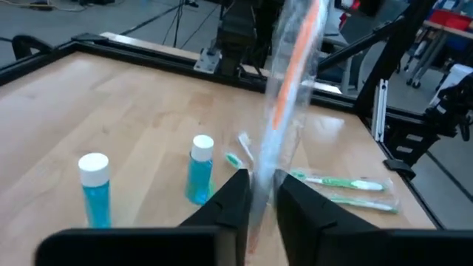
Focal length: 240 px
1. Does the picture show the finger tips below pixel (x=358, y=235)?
no
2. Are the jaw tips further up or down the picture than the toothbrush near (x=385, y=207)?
up
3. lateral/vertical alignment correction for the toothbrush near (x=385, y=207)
21.1 centimeters right, 17.0 centimeters down
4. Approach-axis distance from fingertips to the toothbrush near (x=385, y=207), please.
20.4 centimeters
